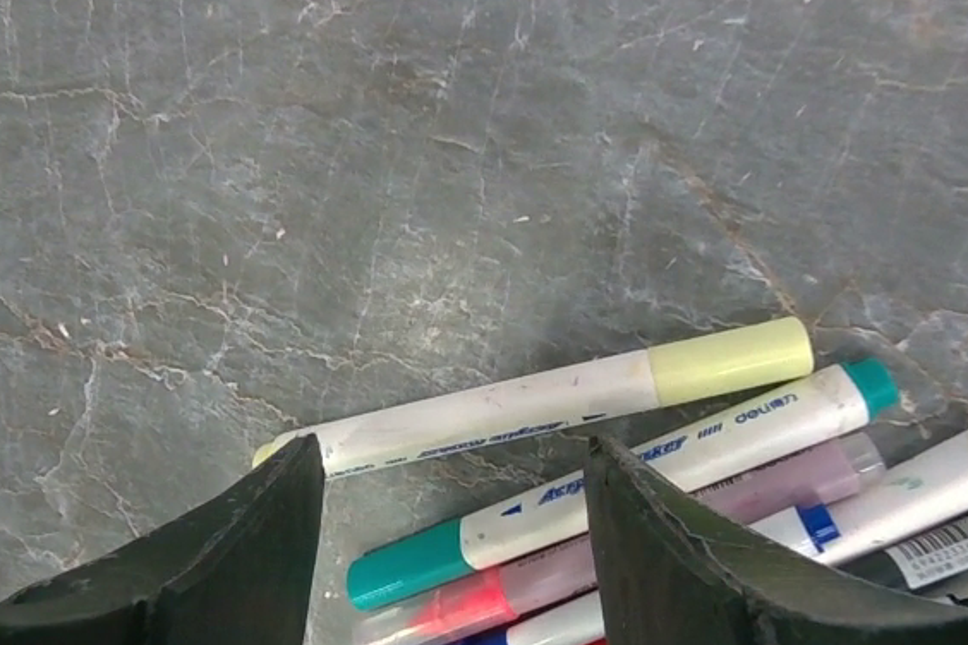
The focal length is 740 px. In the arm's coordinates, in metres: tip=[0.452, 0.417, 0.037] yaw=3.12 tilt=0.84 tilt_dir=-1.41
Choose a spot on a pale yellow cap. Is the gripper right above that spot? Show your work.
Pale yellow cap: at (761, 355)
Where the gripper would land: (468, 439)
Gap right in the image ~ 0.060 m
Gap up in the image ~ 0.019 m
Image right, in the arm's axes = (cos(yaw), sin(yaw)) = (cos(3.12), sin(3.12)) = (-1.000, 0.022)
Image up, in the arm's axes = (-sin(yaw), cos(yaw)) = (-0.022, -1.000)
Move = gap right * image right + gap up * image up = 0.060 * (-1.000, 0.022) + 0.019 * (-0.022, -1.000) = (-0.060, -0.018) m
New position = tip + move = (0.452, 0.417) + (-0.060, -0.018) = (0.392, 0.399) m
Distance to move = sqrt((-0.060)**2 + (-0.018)**2) = 0.063 m
Lined up (within 0.02 m)? 0.063 >= 0.02, so no
